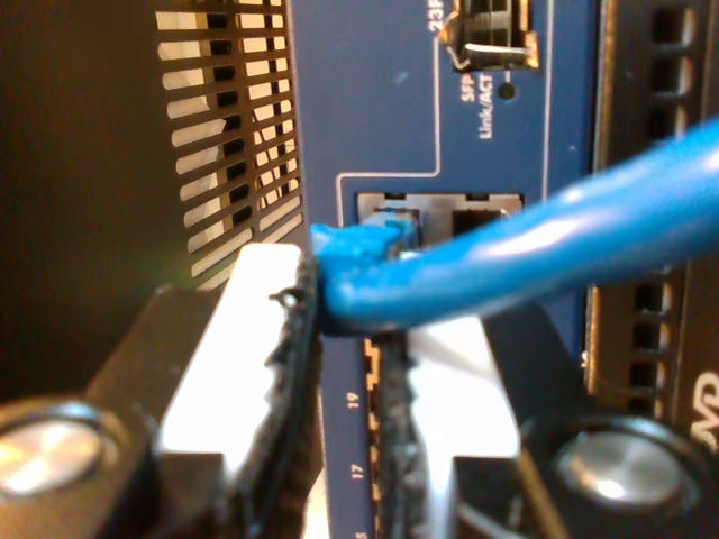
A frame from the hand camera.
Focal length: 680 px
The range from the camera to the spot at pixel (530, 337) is 8.4 centimeters.
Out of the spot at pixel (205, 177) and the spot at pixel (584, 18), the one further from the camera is the spot at pixel (205, 177).
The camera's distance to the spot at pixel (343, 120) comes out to 10.1 centimeters.
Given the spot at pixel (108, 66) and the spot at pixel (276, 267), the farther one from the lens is the spot at pixel (108, 66).
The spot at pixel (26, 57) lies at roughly 24.6 centimeters from the camera.
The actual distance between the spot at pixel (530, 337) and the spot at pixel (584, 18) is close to 4.1 centimeters.
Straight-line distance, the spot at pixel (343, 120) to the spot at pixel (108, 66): 22.4 centimeters.
